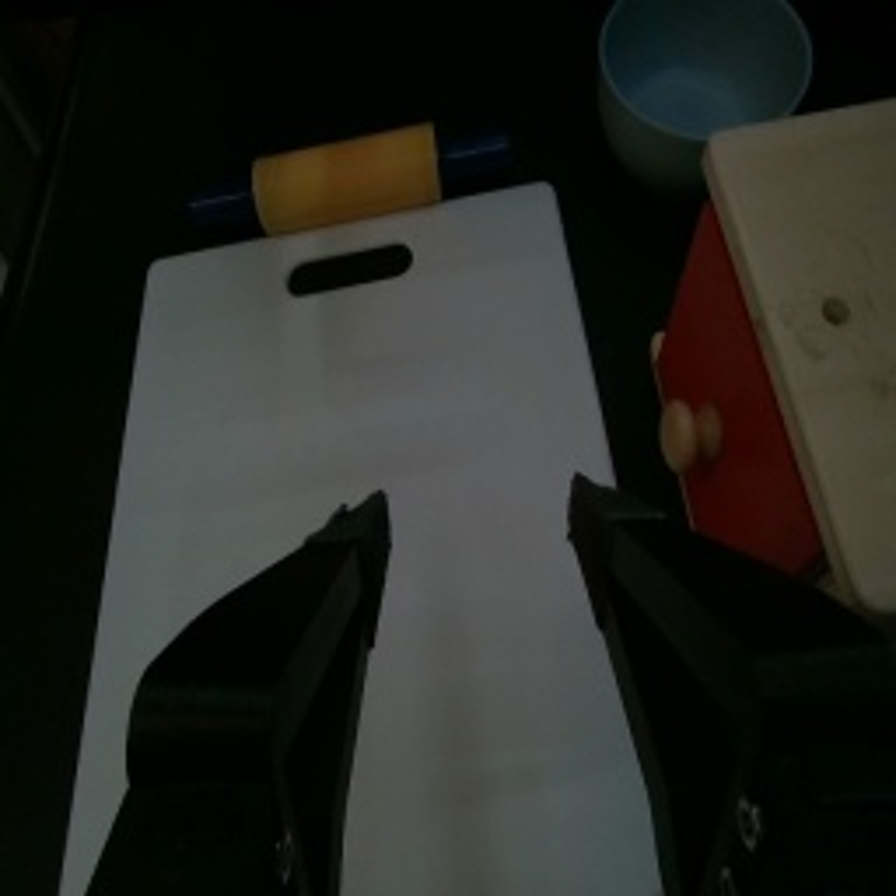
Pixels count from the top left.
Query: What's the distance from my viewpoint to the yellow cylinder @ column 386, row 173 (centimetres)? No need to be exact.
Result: 32 cm
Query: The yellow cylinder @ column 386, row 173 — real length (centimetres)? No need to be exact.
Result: 11 cm
